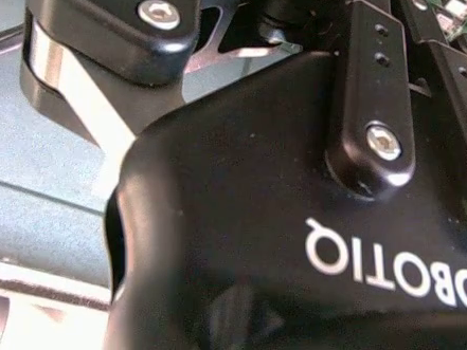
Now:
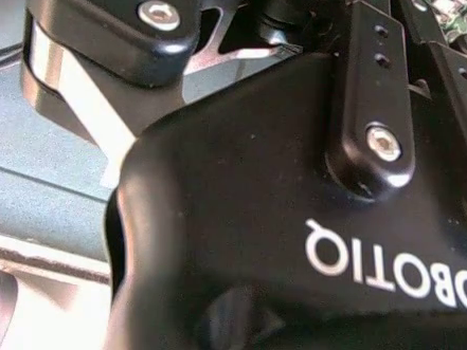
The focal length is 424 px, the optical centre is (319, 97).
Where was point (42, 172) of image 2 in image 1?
[25, 179]
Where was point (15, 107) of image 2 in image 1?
out of view
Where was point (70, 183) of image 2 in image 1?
[57, 191]
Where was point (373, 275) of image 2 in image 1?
on the gripper
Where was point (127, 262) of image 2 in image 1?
on the gripper
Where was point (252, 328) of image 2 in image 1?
on the gripper
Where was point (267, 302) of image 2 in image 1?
on the gripper
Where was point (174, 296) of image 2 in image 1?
on the gripper
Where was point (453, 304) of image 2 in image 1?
on the gripper
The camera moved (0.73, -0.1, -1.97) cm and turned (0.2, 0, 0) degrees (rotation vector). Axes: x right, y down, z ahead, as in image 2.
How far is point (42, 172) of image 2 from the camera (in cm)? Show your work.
Match in image 1: (25, 179)
Lens distortion: too large to triangulate
Depth by eye ≈ 15.3 cm
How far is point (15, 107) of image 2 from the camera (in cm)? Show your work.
Match in image 1: out of view, so can't triangulate
Depth by eye ≈ 16.4 cm
